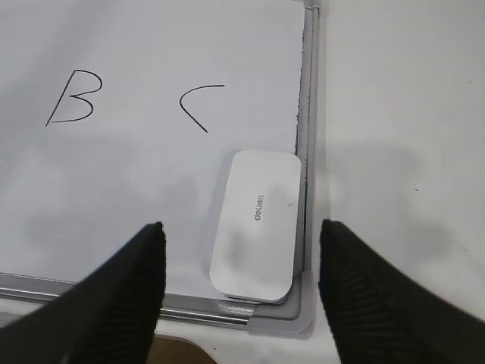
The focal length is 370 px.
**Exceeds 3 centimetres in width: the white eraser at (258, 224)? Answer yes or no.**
yes

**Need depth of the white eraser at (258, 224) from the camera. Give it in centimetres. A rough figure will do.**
29 centimetres

